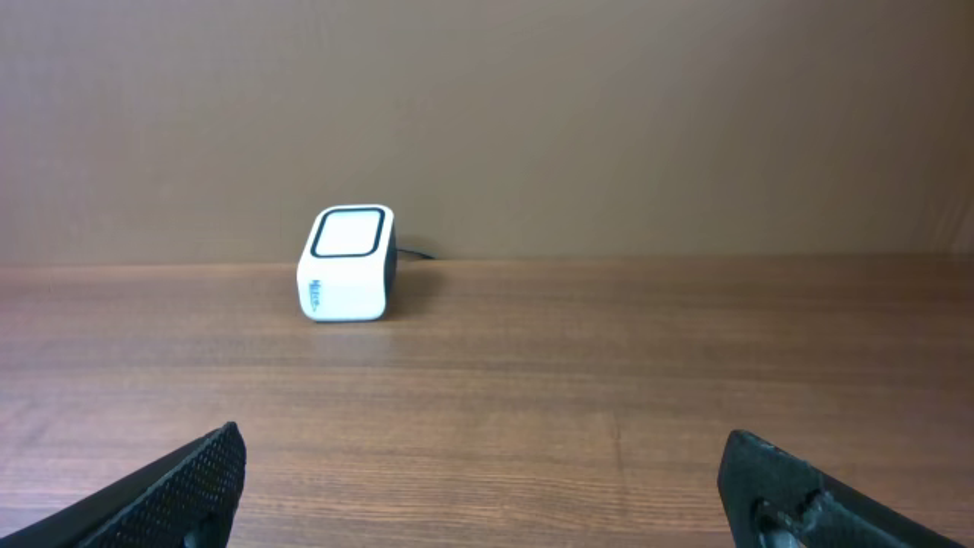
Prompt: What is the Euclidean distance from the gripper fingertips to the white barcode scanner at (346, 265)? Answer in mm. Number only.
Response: 423

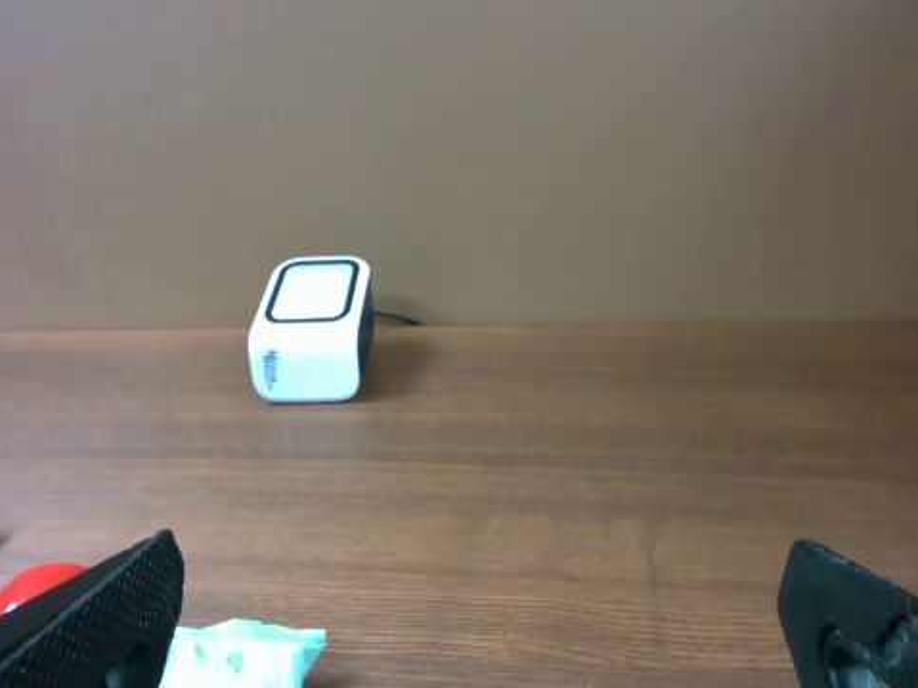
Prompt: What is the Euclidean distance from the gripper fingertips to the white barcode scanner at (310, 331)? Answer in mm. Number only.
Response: 423

